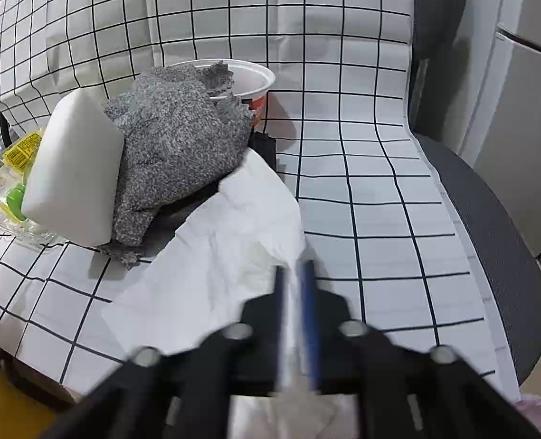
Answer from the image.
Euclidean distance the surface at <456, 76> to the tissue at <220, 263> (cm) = 51.8
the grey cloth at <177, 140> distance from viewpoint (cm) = 20.1
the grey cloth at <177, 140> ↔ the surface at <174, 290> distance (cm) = 10.6
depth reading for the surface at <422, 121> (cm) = 51.7
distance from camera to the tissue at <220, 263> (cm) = 18.1
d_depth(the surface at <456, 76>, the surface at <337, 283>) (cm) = 21.8
